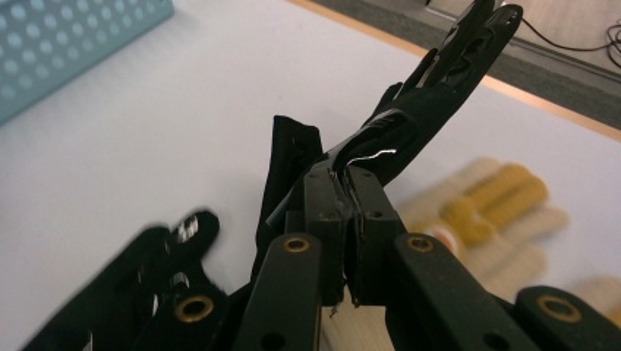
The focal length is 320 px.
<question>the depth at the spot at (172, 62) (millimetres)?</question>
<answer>315mm</answer>
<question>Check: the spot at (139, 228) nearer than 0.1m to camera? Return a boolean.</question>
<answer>false</answer>
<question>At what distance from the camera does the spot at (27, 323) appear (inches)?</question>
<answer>7.7in</answer>
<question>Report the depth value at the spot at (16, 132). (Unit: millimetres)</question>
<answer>266mm</answer>
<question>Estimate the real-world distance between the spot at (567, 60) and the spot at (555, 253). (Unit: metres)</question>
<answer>1.533m</answer>
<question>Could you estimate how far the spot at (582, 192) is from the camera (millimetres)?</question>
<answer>253mm</answer>
